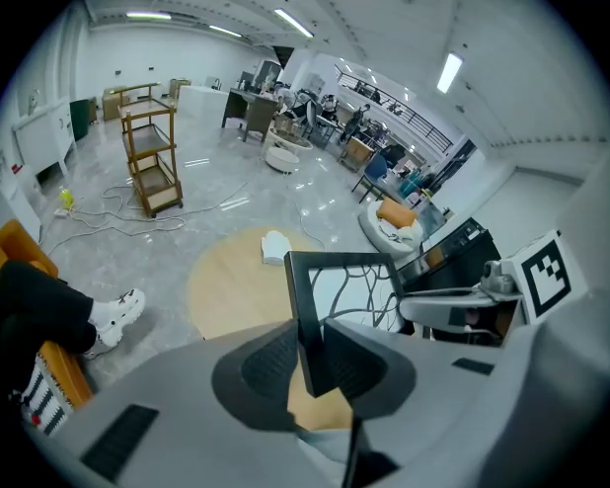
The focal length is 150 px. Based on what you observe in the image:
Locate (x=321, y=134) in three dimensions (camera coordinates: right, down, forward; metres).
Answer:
(0.454, -3.126, 3.704)

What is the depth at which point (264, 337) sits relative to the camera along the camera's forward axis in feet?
0.260

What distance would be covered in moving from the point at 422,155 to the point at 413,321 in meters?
7.787

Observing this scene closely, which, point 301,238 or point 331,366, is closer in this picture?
point 331,366

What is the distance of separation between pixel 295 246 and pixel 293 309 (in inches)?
18.63

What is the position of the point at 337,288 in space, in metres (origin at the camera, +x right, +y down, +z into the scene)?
(0.028, 0.039, 0.125)

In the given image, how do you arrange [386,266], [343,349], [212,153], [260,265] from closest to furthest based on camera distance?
[343,349], [386,266], [260,265], [212,153]

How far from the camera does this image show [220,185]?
1255 millimetres

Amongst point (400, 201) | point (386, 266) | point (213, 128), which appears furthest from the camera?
point (400, 201)

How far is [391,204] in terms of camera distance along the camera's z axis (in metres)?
1.867

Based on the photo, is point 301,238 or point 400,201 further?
point 400,201

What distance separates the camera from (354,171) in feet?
11.421

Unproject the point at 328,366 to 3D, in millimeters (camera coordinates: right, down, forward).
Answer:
(18, 98, 98)

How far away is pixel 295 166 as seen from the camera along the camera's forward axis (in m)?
1.876

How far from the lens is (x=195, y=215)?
0.952 metres

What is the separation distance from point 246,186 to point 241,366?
159.5cm

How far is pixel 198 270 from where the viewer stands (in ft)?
1.199

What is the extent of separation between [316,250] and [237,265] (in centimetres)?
31.7

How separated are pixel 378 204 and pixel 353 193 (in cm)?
69.7

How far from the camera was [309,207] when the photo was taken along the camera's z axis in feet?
5.343

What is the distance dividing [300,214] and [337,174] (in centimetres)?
186.7

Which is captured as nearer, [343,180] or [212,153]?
[212,153]

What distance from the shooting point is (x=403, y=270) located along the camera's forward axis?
60.66 inches
